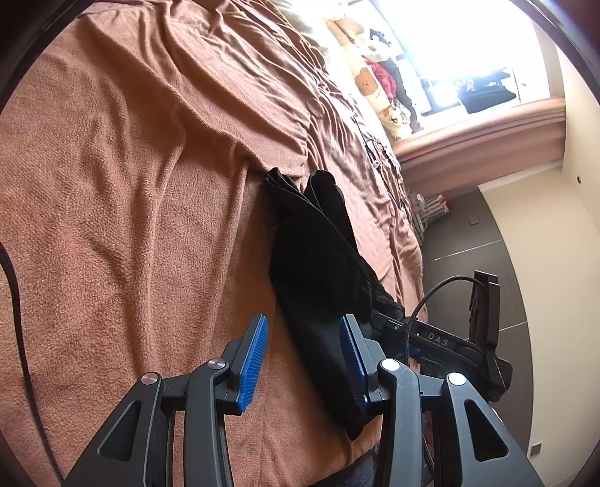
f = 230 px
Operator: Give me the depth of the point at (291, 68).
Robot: roughly 36.6 cm
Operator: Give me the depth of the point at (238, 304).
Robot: roughly 16.4 cm
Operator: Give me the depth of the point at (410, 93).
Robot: roughly 132.6 cm
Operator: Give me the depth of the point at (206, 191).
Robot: roughly 16.3 cm
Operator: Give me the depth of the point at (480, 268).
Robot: roughly 140.7 cm
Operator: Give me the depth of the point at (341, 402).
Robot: roughly 18.7 cm
